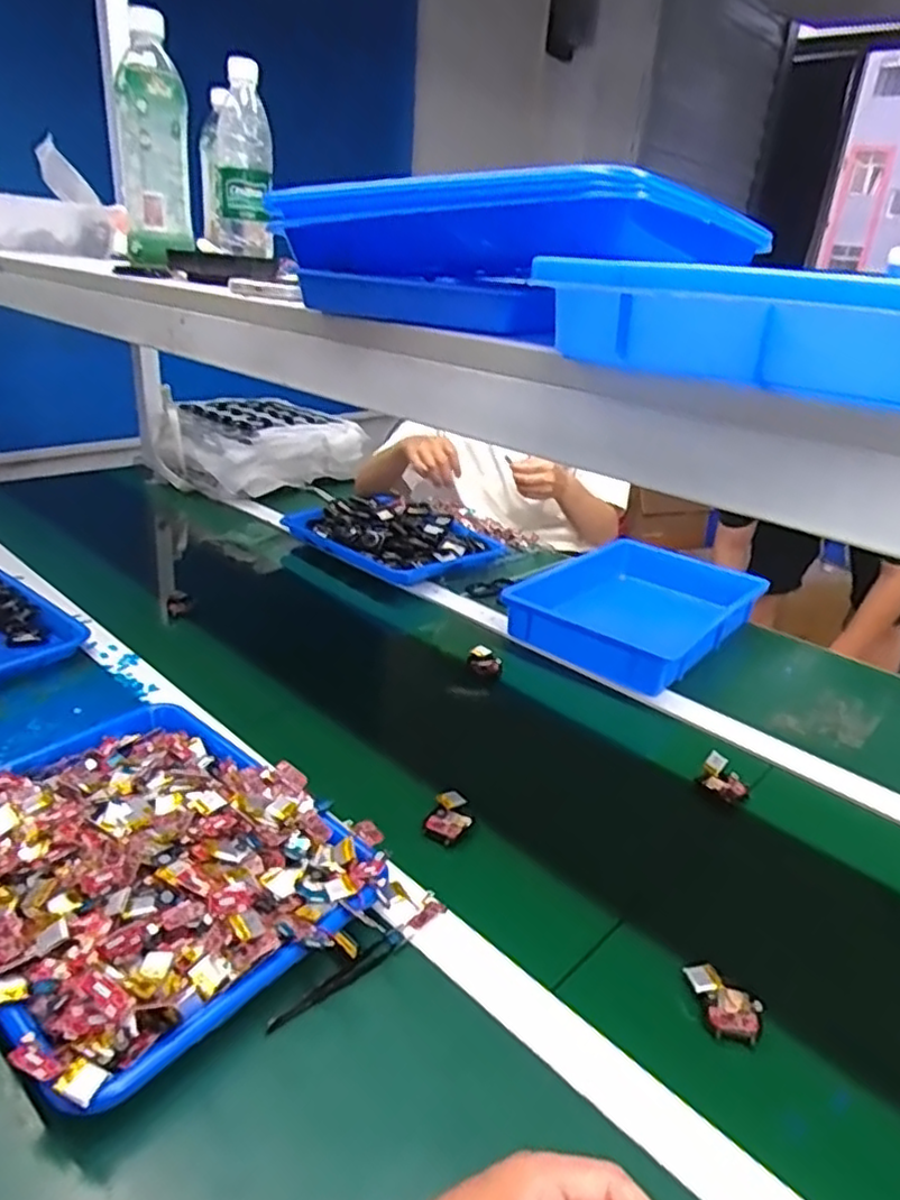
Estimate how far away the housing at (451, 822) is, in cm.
66.5
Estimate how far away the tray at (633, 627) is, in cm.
106.0
